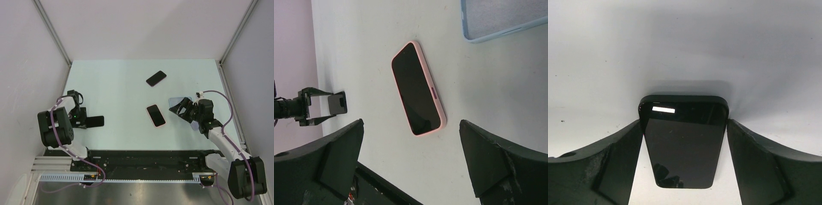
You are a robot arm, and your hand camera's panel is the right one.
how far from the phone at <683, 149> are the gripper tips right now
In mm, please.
27
